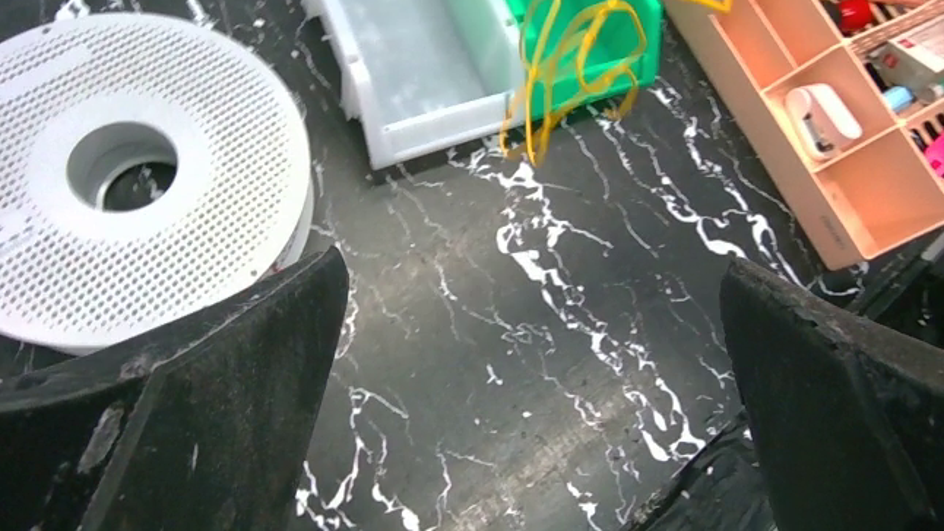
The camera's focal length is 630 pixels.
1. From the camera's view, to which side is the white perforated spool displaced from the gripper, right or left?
Left
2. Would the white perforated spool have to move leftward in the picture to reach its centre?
No
